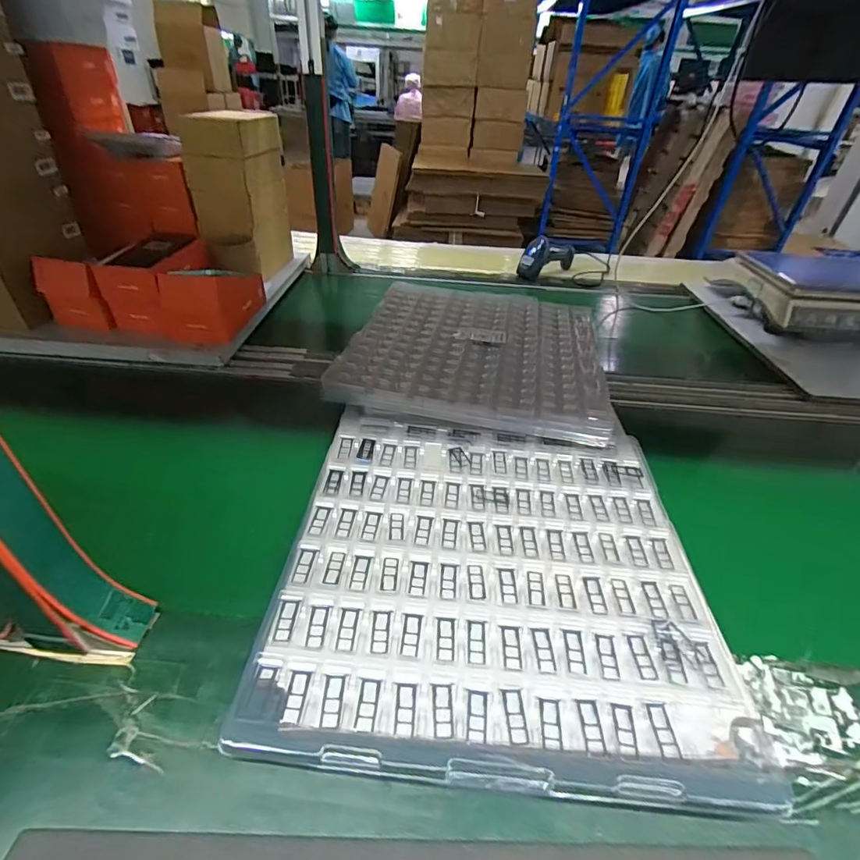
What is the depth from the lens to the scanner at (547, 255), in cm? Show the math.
Edge pixels: (519, 260), (573, 260)
True size parallel to the image plane ~ 14.3 cm
Size in pixels = 573 - 519 = 54 px
Focal length ~ 450 px
Distance from the camera = focal length * true size / size in pixels = 450 * 14.3 / 54 = 119.2 cm
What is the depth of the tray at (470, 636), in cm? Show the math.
Edge pixels: (221, 726), (792, 791)
True size parallel to the image plane ~ 58.2 cm
Size in pixels = sqrt((792 - 221)**2 + (791 - 726)**2) = 575 px
Distance from the camera = focal length * true size / size in pixels = 450 * 58.2 / 575 = 45.5 cm
